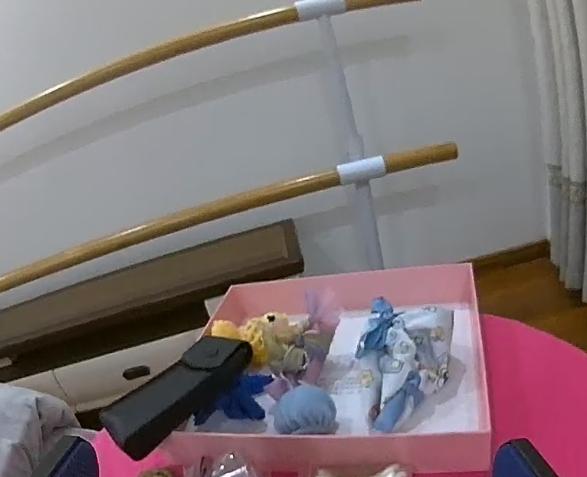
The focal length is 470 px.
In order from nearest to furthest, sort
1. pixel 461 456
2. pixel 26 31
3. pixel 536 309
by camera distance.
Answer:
pixel 461 456 → pixel 26 31 → pixel 536 309

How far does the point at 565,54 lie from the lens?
1.157 m

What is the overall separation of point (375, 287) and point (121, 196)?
126.2 cm

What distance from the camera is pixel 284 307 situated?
1.821ft

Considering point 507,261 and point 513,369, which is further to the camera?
point 507,261

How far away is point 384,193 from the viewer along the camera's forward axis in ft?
5.474

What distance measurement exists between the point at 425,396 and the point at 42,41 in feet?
5.091

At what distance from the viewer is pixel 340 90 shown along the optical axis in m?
1.251

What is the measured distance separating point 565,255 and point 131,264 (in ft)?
5.183

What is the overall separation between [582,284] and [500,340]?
1312mm

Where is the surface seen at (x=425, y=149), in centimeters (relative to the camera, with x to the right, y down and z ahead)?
(36.7, -25.5, 128.1)

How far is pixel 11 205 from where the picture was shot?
151.5 cm

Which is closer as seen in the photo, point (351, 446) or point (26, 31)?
point (351, 446)

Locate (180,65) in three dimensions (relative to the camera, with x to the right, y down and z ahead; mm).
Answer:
(-355, -561, 1421)

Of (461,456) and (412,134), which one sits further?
(412,134)

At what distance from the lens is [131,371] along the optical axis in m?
1.422

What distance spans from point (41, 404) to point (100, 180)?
39.38 inches

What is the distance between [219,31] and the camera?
113.5cm

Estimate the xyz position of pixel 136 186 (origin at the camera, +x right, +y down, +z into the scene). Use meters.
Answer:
(-0.531, -0.187, 1.553)

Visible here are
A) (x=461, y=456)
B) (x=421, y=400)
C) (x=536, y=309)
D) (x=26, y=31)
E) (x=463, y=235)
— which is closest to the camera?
(x=461, y=456)

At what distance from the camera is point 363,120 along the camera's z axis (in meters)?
1.558

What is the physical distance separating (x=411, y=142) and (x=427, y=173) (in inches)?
5.34

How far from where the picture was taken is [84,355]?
140.7 cm
